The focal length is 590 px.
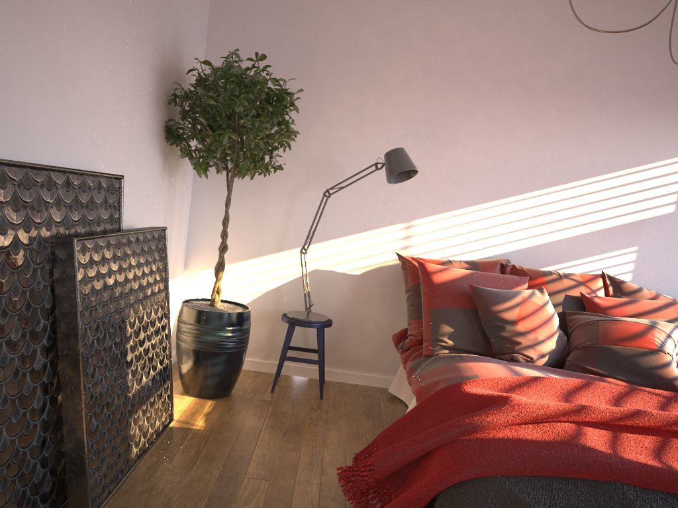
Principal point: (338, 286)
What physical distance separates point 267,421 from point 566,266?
230cm

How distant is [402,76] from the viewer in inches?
153

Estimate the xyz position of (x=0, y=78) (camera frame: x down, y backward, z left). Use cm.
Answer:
(-61, -172, 100)

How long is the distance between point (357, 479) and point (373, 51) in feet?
9.35

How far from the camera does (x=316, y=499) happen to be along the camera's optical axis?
8.15 feet

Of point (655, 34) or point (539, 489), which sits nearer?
point (539, 489)

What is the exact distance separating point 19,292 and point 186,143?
1.82m

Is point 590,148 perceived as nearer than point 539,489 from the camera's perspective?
No

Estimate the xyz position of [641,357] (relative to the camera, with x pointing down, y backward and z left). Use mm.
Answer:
(369, -3033, -1567)

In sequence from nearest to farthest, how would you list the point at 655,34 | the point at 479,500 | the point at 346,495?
the point at 479,500 < the point at 346,495 < the point at 655,34

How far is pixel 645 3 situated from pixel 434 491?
355cm

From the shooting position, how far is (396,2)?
3829 mm

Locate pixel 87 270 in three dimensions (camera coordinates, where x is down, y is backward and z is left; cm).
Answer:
(-5, -208, 90)

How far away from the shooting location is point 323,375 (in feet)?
13.3

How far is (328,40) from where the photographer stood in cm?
387

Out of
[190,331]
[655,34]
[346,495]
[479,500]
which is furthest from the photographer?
[655,34]

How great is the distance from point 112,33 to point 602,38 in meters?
3.08

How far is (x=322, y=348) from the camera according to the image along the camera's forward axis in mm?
3734

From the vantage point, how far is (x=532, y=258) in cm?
405

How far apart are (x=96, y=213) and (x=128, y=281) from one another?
0.33m

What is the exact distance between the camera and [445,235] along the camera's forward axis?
4032mm

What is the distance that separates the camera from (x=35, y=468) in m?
1.97
